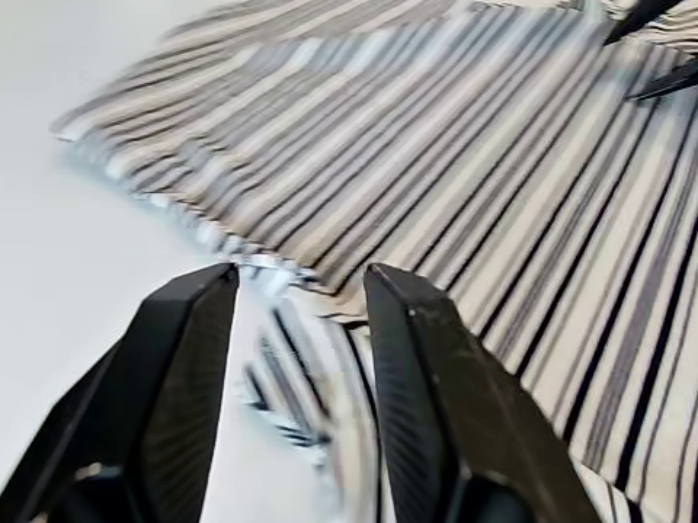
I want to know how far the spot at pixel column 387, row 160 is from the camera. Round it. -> 26cm
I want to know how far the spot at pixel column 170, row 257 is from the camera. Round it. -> 20cm
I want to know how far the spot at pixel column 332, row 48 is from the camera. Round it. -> 33cm
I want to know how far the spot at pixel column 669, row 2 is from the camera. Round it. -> 29cm
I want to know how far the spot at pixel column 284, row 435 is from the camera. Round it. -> 15cm
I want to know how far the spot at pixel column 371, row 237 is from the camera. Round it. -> 22cm
